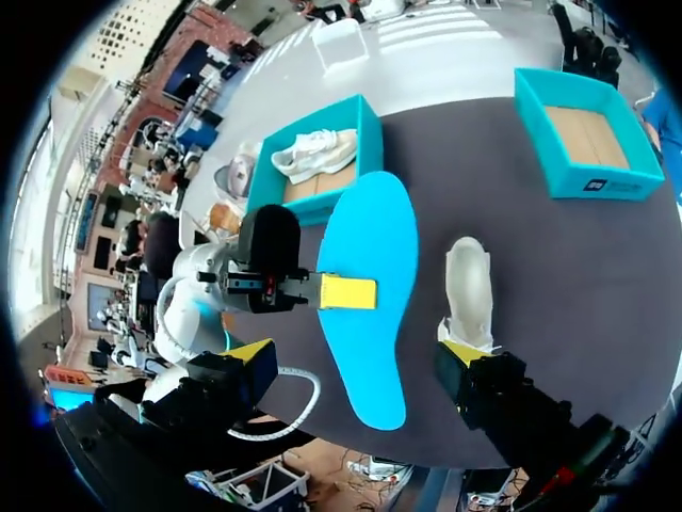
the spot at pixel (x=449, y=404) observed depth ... 38.8 cm.
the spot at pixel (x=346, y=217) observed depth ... 18.9 cm.
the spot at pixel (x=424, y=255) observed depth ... 47.2 cm.
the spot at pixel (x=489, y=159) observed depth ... 42.2 cm.
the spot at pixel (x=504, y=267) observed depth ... 38.6 cm.
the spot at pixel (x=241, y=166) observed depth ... 133.8 cm.
